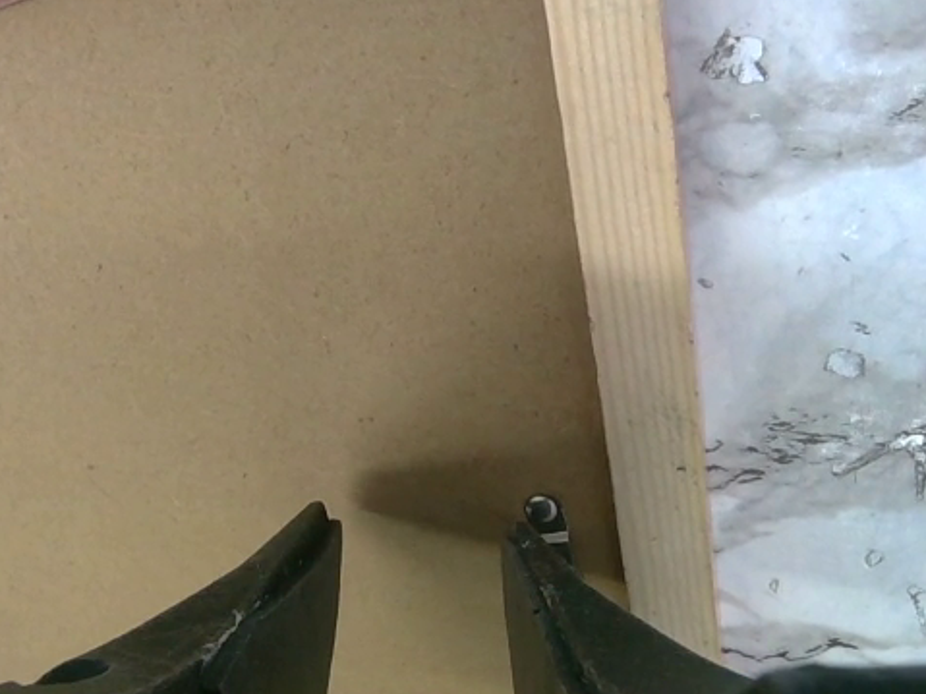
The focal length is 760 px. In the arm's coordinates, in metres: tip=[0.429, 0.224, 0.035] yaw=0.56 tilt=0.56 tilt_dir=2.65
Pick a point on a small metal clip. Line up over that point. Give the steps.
Small metal clip: at (544, 517)
Going straight down, the gripper lands at: (435, 514)
Gap right in the picture ~ 0.023 m
Gap up in the picture ~ 0.002 m
Picture right, in the arm's axes = (cos(yaw), sin(yaw)) = (cos(0.56), sin(0.56)) = (0.847, 0.531)
Picture up, in the arm's axes = (-sin(yaw), cos(yaw)) = (-0.531, 0.847)
Move = gap right * picture right + gap up * picture up = 0.023 * (0.847, 0.531) + 0.002 * (-0.531, 0.847) = (0.018, 0.014) m
Goal = tip + move = (0.429, 0.224) + (0.018, 0.014) = (0.447, 0.238) m
Length of the move = sqrt(0.018**2 + 0.014**2) = 0.023 m
Lined up before moving (within 0.02 m)? 0.023 >= 0.02, so no
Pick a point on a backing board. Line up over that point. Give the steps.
Backing board: at (211, 318)
Going straight down, the gripper lands at: (435, 514)
Gap right in the picture ~ -0.045 m
Gap up in the picture ~ 0.040 m
Picture right, in the arm's axes = (cos(yaw), sin(yaw)) = (cos(0.56), sin(0.56)) = (0.847, 0.531)
Picture up, in the arm's axes = (-sin(yaw), cos(yaw)) = (-0.531, 0.847)
Move = gap right * picture right + gap up * picture up = -0.045 * (0.847, 0.531) + 0.040 * (-0.531, 0.847) = (-0.059, 0.010) m
Goal = tip + move = (0.429, 0.224) + (-0.059, 0.010) = (0.370, 0.234) m
Length of the move = sqrt((-0.059)**2 + 0.010**2) = 0.060 m
Lined up before moving (within 0.02 m)? 0.060 >= 0.02, so no
